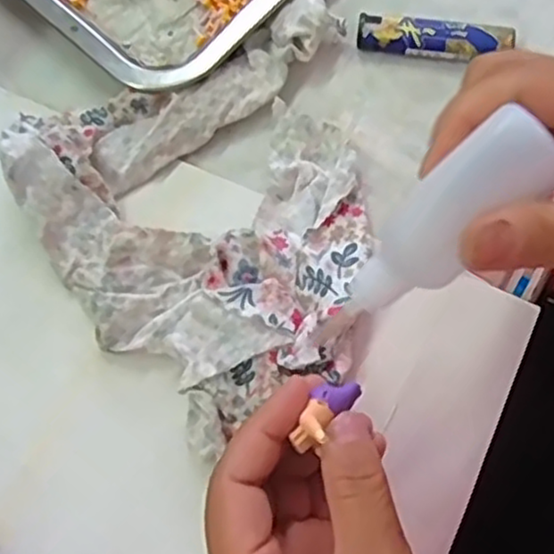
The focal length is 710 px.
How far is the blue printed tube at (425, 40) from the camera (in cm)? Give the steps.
Edge pixels: (357, 32), (514, 46)
Physical size: about 8.2 cm
Size in pixels = sqrt((514 - 357)^2 + (46 - 32)^2) = 158 px
Depth = focal length * physical size / size in pixels = 710 * 8.2 / 158 = 36.8 cm
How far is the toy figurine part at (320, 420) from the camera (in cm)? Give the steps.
Edge pixels: (355, 382), (298, 453)
Physical size: about 3.4 cm
Size in pixels = sqrt((355 - 298)^2 + (453 - 382)^2) = 91 px
Depth = focal length * physical size / size in pixels = 710 * 3.4 / 91 = 26.5 cm
